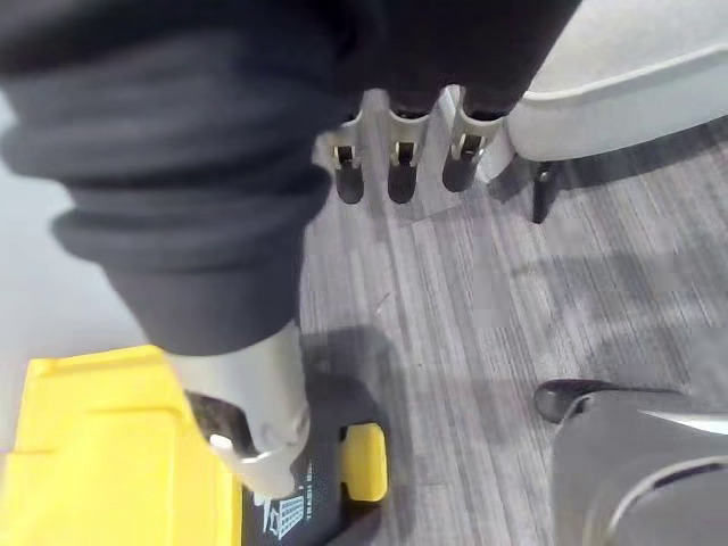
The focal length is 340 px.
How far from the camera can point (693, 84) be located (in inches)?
11.85

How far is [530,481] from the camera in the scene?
1.680 feet

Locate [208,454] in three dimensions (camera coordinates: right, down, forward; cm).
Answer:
(-11.6, 13.5, 27.5)

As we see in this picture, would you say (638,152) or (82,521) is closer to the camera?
(82,521)

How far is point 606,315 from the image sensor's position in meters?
0.529

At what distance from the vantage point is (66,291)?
50.6cm

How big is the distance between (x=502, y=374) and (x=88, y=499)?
1.828 feet

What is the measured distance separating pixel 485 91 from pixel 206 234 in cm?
6.3

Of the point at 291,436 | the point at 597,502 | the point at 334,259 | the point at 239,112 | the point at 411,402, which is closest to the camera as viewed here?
the point at 239,112

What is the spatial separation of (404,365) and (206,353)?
0.632m

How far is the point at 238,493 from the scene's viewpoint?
27.1cm

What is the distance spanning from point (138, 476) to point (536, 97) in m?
0.495

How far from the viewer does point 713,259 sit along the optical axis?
487 millimetres

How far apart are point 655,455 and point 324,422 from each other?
0.385 m

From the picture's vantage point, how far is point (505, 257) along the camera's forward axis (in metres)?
0.625

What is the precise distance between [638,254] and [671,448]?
47.3 cm

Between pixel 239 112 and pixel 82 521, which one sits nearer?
pixel 239 112

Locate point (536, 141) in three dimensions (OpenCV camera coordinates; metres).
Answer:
(0.206, -0.162, 0.384)

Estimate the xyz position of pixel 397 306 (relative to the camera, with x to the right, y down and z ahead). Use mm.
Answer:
(90, 42, 697)

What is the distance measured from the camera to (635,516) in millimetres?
154

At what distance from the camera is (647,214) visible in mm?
543

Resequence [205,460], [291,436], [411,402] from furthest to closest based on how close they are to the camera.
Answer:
[411,402] → [205,460] → [291,436]

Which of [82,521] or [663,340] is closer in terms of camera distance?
[82,521]
